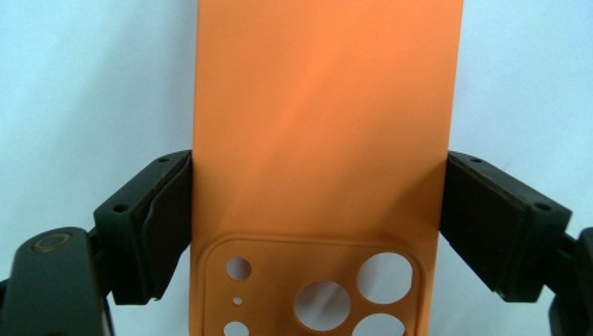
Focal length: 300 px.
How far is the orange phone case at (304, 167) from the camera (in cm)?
8.3
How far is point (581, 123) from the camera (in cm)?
12.4
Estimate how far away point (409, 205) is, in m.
0.084
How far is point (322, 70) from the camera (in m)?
0.079
